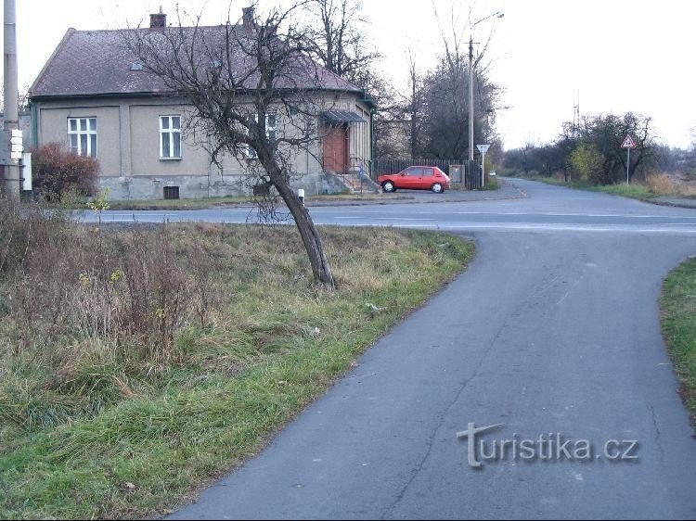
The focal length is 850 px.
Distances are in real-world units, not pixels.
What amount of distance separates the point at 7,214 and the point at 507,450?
10.7 meters

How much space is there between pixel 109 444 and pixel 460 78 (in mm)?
53011

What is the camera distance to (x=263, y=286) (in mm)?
14258

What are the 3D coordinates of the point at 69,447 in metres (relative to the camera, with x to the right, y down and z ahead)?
(-2.22, 1.49, 6.77)

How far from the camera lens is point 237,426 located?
274 inches

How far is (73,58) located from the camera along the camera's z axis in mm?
39344

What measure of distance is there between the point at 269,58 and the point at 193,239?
6.05 metres

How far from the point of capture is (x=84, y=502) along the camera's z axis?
5.52 metres

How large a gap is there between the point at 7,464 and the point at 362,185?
33083mm

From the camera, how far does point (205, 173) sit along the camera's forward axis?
3794cm

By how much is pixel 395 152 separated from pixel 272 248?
44035 mm

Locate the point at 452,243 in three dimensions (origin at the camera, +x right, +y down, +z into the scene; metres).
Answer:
(2.29, -0.38, 18.58)

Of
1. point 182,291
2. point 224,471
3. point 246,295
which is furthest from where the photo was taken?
point 246,295

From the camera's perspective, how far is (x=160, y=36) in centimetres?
1997

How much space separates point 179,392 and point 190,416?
2.88 ft

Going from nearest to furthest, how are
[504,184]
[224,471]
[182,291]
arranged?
1. [224,471]
2. [182,291]
3. [504,184]

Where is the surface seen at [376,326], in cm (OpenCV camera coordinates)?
(37, 87, 1107)

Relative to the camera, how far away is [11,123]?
14.3m

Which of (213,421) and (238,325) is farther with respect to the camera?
(238,325)

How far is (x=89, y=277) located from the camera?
10836mm

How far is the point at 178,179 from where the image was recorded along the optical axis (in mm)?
38031

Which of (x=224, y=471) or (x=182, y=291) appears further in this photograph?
(x=182, y=291)
